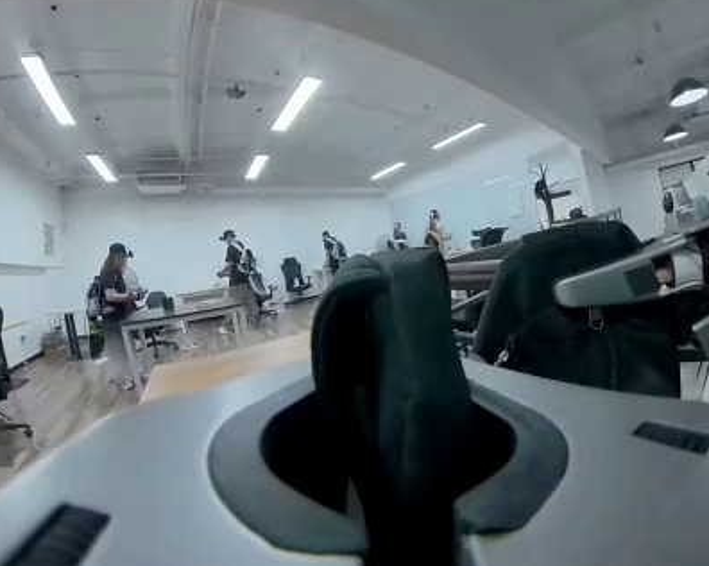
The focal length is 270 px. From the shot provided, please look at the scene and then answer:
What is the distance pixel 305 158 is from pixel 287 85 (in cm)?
272.9

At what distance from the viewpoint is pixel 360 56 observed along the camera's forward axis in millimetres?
2924

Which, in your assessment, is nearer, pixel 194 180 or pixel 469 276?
pixel 469 276

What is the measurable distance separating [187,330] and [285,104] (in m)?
4.78

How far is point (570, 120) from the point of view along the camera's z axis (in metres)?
2.42

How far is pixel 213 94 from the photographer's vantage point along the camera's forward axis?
3.29 m

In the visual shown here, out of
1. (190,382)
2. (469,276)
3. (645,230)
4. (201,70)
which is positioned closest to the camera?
(469,276)

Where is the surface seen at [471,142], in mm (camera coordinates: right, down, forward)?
(2642, -3130, 5156)

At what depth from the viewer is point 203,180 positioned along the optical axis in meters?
5.41

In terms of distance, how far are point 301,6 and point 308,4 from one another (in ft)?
0.11

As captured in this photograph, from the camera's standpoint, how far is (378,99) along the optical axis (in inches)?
161.72

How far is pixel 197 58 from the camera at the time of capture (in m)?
2.34

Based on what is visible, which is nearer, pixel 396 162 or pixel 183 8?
pixel 183 8

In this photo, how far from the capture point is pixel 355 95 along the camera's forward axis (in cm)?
394.0

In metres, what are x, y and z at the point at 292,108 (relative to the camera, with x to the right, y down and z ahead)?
(-0.809, -2.047, 2.795)

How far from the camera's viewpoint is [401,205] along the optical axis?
628.7 centimetres

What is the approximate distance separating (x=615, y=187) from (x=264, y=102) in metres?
8.72

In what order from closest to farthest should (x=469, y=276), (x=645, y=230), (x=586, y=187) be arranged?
(x=469, y=276) → (x=586, y=187) → (x=645, y=230)

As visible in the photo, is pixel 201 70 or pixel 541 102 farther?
pixel 201 70

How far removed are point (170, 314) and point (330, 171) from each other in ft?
16.47

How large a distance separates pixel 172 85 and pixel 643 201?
1011.4 centimetres

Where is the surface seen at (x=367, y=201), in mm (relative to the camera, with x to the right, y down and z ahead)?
(315, -2050, 6609)

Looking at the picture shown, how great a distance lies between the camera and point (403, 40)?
1073mm
